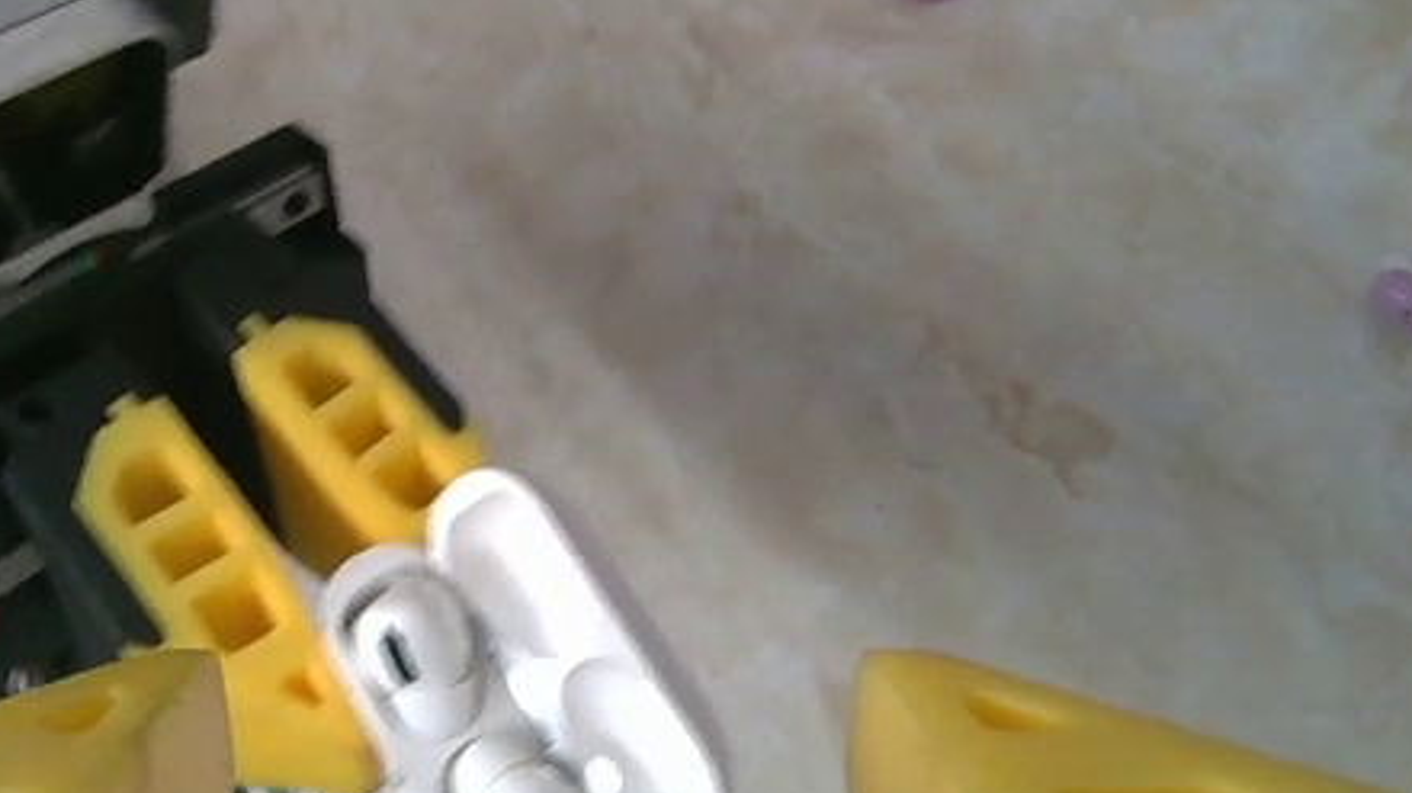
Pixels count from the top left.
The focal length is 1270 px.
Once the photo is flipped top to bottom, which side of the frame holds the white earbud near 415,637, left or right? Left
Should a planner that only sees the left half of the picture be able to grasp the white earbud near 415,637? Yes
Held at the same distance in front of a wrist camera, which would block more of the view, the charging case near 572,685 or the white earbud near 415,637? The charging case
